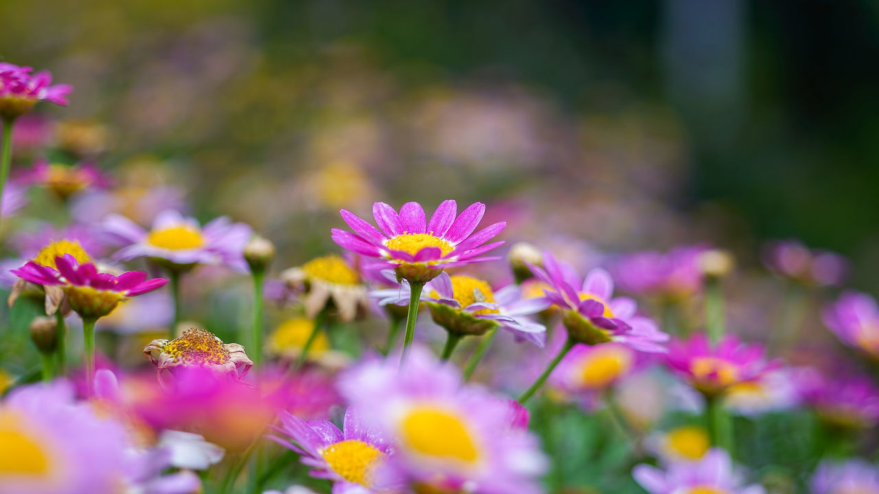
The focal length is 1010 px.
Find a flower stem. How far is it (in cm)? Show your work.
Position in the image: (411, 317)
Endpoints: (402, 365), (417, 283)
Span in the image = √((417 - 402)² + (365 - 283)²) = 83 px
Real span ≈ 1.9 cm
Depth = focal length · real span / span in the image = 1010 · 1.9 / 83 = 23.1 cm
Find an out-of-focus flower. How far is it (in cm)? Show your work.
Position in the image: (474, 306)
Endpoints: (372, 292), (544, 327)
Span in the image = √((544 - 372)² + (327 - 292)²) = 176 px
Real span ≈ 4.1 cm
Depth = focal length · real span / span in the image = 1010 · 4.1 / 176 = 23.5 cm
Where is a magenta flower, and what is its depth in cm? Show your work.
Position in the image: (420, 238)
Endpoints: (332, 236), (501, 242)
Span in the image = √((501 - 332)² + (242 - 236)²) = 169 px
Real span ≈ 3.9 cm
Depth = focal length · real span / span in the image = 1010 · 3.9 / 169 = 23.3 cm
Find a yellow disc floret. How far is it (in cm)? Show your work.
Position in the image: (438, 434)
Endpoints: (402, 419), (478, 452)
Span in the image = √((478 - 402)² + (452 - 419)²) = 83 px
Real span ≈ 1.4 cm
Depth = focal length · real span / span in the image = 1010 · 1.4 / 83 = 17.0 cm
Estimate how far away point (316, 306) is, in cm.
27.7
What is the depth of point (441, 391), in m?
0.183
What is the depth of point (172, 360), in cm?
21.1
